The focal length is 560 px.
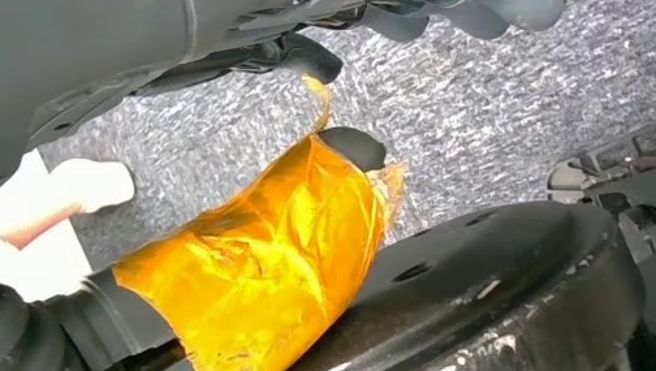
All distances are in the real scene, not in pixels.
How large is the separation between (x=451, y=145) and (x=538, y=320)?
65.2 centimetres

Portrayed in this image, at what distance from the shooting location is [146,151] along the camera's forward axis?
1.071 m

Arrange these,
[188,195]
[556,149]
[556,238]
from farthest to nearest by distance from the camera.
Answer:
1. [188,195]
2. [556,149]
3. [556,238]

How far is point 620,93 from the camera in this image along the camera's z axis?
1.836ft

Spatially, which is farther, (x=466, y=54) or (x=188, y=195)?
(x=188, y=195)

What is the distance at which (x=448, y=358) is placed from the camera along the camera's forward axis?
0.216 feet

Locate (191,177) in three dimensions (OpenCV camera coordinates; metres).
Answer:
(-0.234, -0.012, 1.022)

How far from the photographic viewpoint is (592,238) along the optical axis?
8.4 centimetres

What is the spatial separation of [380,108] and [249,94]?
0.257 meters

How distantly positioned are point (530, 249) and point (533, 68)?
59.0 centimetres

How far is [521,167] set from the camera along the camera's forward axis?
2.128ft

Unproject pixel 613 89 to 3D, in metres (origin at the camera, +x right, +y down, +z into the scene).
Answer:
(0.300, -0.102, 0.564)

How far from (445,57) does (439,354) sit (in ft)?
2.166

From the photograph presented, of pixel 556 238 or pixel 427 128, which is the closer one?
pixel 556 238

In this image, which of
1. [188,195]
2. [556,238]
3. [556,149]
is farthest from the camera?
[188,195]

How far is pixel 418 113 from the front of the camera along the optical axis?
72.6 centimetres

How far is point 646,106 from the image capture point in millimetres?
546

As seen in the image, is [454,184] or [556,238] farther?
[454,184]

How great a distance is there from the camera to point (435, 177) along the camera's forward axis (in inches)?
28.66

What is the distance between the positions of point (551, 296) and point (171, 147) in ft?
3.333

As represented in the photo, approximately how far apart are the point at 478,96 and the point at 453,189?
0.401ft

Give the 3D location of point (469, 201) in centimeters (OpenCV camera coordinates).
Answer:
(18.1, 2.0, 70.3)

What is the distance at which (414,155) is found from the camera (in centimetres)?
74.1
